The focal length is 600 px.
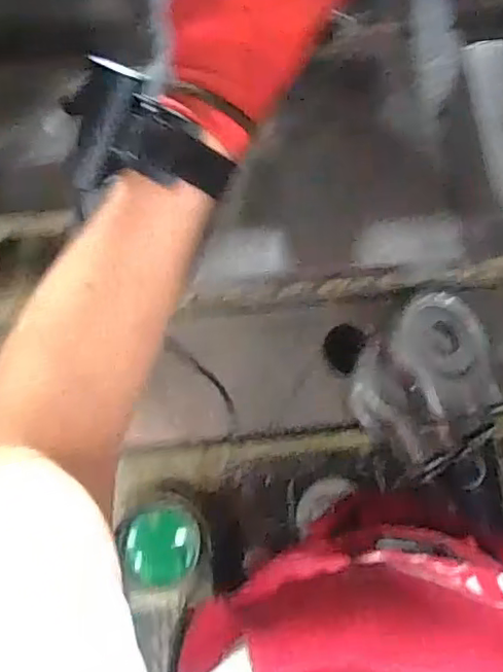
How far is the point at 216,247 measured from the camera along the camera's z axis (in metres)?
0.50

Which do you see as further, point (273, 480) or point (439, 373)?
point (273, 480)

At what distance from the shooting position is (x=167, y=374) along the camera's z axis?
59.4 cm

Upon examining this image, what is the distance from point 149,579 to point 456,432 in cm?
31.9

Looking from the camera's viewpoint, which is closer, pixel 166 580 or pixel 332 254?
pixel 332 254

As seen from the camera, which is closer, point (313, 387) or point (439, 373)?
point (439, 373)

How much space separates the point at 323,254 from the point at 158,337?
218 millimetres

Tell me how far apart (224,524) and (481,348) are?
0.28 metres

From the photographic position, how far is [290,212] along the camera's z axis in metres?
0.50

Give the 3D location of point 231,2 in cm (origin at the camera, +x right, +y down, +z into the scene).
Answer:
(-1.1, -16.6, 27.8)

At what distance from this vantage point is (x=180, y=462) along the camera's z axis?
23.58 inches

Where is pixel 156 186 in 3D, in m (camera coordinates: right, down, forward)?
(-0.047, -0.075, 0.299)

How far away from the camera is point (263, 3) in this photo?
10.98 inches

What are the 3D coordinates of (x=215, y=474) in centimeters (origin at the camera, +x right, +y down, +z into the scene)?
(-3.0, 12.2, 60.1)

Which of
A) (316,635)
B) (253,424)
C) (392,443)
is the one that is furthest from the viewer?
(253,424)

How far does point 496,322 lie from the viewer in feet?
1.99

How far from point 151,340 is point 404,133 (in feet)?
0.94

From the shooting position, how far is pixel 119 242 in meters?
0.30

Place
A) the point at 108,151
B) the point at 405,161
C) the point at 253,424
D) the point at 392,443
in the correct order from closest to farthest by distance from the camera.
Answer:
1. the point at 108,151
2. the point at 405,161
3. the point at 392,443
4. the point at 253,424

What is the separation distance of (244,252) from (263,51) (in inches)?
9.16

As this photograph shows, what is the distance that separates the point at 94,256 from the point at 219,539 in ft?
1.21

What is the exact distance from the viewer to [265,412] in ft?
1.96

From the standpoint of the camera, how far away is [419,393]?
1.727 ft
